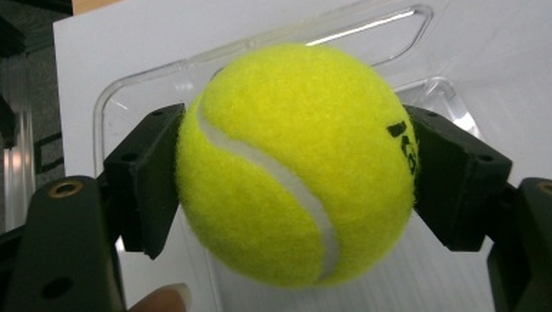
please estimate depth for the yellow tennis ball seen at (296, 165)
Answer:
7.2 centimetres
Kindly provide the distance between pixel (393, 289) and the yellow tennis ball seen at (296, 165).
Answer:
9.8 centimetres
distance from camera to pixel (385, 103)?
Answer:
8.3 centimetres
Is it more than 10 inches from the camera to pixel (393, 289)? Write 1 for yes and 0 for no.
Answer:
0
